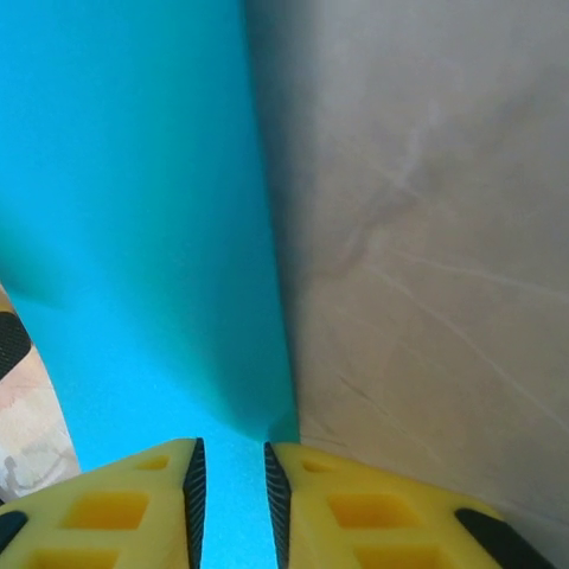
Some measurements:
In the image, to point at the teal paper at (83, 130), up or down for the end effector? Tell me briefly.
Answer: Up, as the camera sees it.
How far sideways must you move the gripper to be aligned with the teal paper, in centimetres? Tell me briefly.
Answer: About 2.7 cm to the left.
